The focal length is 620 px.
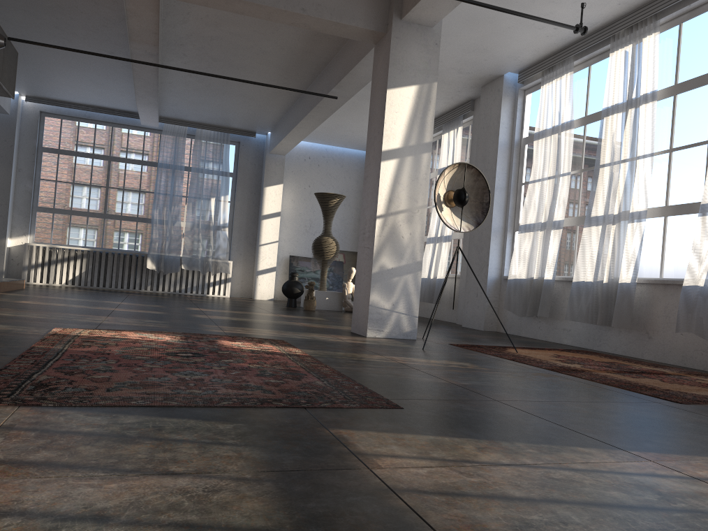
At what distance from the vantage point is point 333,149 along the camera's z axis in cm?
1581

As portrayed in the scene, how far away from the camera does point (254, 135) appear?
48.9ft

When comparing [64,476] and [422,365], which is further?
[422,365]

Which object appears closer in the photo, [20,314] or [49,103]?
[20,314]

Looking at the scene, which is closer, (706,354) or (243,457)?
(243,457)

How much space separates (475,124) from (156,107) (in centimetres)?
582

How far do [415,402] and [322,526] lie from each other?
166cm

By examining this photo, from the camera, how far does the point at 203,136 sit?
1465cm

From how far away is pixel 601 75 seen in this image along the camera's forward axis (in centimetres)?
785

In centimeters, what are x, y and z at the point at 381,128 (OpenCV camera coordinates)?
(30, -150, 680)

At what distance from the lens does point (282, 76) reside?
34.9 feet

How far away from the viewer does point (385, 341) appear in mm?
6303

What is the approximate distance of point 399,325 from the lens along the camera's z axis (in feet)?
22.2

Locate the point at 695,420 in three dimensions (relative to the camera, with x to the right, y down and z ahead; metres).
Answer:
(1.77, 0.80, 3.11)

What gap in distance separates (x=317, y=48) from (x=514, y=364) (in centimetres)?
606

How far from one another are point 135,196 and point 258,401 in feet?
41.5

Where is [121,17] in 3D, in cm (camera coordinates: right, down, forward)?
(-320, -342, 876)

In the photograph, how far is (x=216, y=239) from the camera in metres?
14.4

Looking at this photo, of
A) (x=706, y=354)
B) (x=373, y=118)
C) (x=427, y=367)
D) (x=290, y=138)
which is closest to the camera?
(x=427, y=367)

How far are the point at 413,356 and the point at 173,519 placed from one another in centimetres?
379

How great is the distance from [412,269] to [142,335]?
3.03 meters

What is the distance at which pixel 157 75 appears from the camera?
31.6 feet

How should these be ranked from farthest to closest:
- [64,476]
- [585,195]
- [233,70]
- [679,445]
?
[233,70] > [585,195] > [679,445] > [64,476]
